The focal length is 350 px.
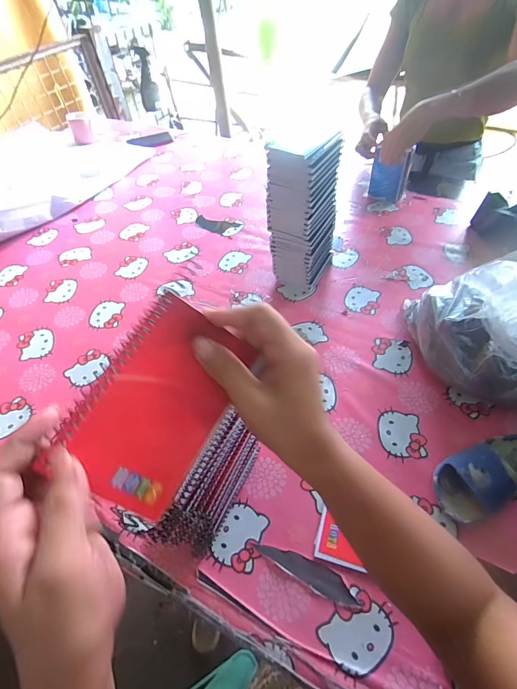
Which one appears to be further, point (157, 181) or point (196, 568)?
point (157, 181)

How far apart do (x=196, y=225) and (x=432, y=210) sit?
2.146 ft

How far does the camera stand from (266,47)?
1.740 meters

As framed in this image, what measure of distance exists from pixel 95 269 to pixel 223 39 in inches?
66.13

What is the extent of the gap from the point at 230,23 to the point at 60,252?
1.609 meters

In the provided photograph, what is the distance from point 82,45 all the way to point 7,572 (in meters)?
2.036

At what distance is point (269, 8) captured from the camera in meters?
1.659

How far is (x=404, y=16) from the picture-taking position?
100.6cm

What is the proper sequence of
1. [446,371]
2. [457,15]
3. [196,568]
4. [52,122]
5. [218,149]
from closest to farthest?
[196,568]
[446,371]
[457,15]
[218,149]
[52,122]

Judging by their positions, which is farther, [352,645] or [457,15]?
[457,15]

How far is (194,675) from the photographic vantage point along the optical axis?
105.6 cm

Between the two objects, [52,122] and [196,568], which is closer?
[196,568]

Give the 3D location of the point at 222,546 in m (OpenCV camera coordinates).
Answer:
(-0.048, 0.276, 0.473)

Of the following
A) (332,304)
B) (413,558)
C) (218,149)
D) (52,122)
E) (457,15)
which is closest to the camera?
(413,558)

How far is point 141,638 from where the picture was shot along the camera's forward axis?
3.549 feet

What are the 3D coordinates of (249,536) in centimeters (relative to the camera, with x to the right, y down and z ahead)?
(-1.1, 26.5, 47.8)

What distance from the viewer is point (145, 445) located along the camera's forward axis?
0.229 metres

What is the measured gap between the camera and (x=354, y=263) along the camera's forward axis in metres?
0.834

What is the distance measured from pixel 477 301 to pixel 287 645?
1.693 ft

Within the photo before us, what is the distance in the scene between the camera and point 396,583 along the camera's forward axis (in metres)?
0.269

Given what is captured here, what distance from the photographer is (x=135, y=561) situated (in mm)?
472

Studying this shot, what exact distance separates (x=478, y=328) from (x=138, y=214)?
3.076 feet

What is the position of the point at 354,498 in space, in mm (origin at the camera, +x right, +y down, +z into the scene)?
(71, 114, 252)
